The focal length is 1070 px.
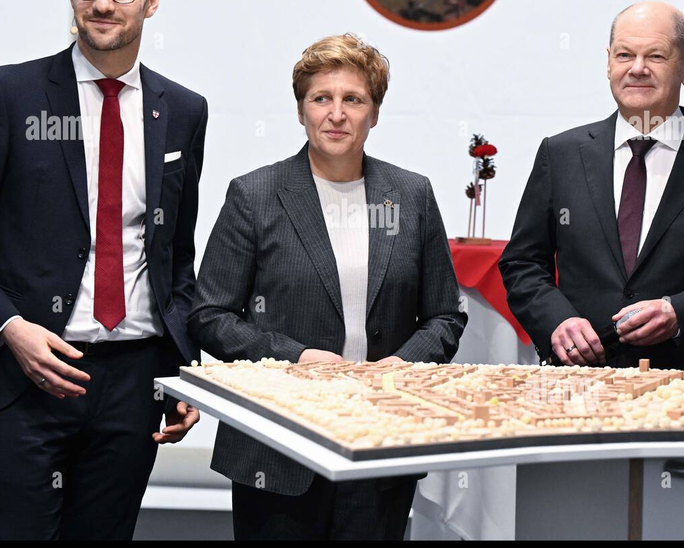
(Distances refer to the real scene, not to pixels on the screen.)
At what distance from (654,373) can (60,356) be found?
1.56m

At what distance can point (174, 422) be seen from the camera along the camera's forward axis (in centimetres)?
306

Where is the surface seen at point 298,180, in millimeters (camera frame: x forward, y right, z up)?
(2992, -121, 263)

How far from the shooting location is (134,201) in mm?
2941

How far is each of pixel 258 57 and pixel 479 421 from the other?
143 inches

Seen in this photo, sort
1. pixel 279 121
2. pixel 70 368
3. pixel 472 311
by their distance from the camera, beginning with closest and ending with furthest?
pixel 70 368 → pixel 472 311 → pixel 279 121

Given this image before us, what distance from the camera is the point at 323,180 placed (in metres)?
3.04

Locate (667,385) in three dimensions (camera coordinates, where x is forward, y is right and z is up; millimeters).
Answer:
(2617, 797, -274)

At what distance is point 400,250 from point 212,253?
1.71ft

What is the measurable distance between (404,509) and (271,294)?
2.23 feet

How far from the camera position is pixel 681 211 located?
3.12 metres

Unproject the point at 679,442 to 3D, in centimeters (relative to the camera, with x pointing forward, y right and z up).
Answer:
(217, 69, -34)

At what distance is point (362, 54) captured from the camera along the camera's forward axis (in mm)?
2931

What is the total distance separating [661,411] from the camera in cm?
227

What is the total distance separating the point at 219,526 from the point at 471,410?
3.45 meters

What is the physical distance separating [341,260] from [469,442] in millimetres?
1014

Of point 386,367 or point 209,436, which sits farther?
point 209,436

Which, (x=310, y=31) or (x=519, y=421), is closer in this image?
(x=519, y=421)

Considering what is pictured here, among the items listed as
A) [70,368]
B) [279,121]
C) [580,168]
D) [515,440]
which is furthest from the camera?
[279,121]

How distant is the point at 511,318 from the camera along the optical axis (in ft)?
13.8

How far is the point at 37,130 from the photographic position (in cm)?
285

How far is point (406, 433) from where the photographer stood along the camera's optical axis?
203 cm

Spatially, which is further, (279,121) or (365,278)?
(279,121)
